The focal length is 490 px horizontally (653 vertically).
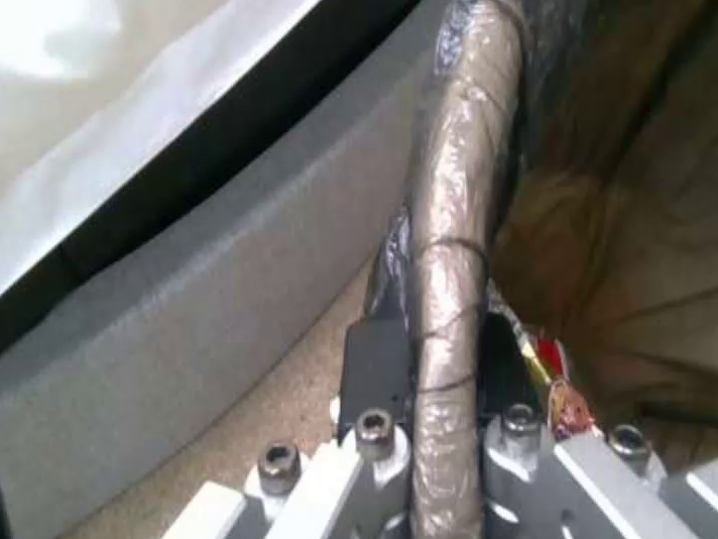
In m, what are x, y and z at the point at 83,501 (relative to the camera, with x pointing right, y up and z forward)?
(-0.269, -0.170, 0.483)

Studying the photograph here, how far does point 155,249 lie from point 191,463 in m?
0.212

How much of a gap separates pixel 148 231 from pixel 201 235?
0.040 metres

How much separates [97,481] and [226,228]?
236 mm

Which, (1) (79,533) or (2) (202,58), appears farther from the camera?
(1) (79,533)

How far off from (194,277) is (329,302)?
0.653 feet

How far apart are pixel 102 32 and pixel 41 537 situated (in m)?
0.410

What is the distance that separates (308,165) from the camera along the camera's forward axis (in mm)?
451

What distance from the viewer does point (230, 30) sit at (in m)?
0.284

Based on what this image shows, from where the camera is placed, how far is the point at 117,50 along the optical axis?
0.246m

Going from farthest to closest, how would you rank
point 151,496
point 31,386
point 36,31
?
point 151,496, point 31,386, point 36,31

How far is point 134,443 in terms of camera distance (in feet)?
1.596

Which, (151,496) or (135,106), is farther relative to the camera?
(151,496)

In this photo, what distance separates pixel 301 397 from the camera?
1.826ft

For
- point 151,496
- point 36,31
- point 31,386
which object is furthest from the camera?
point 151,496

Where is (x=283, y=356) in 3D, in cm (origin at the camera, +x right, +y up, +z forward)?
(-8.8, -7.7, 58.2)

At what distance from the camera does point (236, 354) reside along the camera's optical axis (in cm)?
51.9

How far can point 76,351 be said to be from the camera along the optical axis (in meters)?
0.392

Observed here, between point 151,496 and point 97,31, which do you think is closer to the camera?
point 97,31

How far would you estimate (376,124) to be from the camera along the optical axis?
1.601 ft

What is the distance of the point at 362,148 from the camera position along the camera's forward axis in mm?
492

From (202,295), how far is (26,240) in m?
0.183

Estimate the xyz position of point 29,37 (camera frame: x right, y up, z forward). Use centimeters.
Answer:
(-14.1, 7.5, 21.8)
